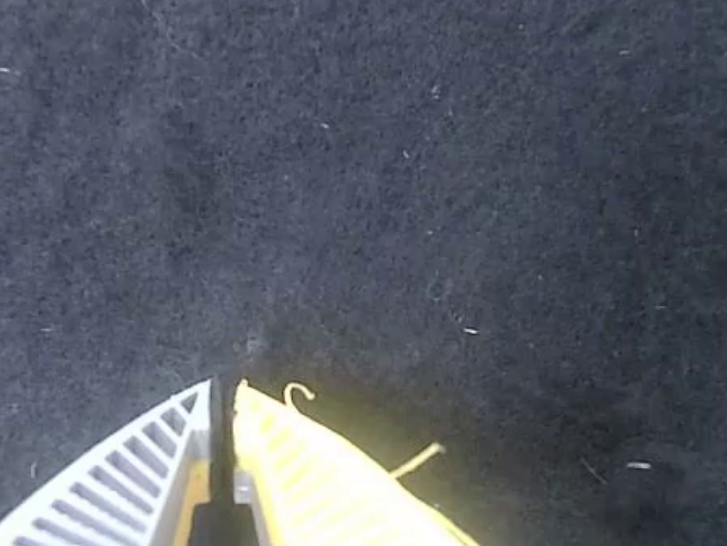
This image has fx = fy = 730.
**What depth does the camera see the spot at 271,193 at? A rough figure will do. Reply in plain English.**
The distance between the lens and the spot at 271,193 is 133mm.

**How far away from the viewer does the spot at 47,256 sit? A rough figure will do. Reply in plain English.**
Along the camera's viewing axis, the spot at 47,256 is 126mm out.

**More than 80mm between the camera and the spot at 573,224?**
yes

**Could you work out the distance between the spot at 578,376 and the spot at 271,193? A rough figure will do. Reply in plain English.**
The distance from the spot at 578,376 to the spot at 271,193 is 66mm.

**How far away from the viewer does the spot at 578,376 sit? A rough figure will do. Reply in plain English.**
The spot at 578,376 sits 140mm from the camera.

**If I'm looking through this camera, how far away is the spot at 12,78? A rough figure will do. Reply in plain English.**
Along the camera's viewing axis, the spot at 12,78 is 128mm out.

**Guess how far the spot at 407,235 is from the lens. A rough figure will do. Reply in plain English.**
Relative to the camera, the spot at 407,235 sits at a depth of 137mm.

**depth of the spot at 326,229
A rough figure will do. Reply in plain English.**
The distance between the lens and the spot at 326,229 is 134mm.

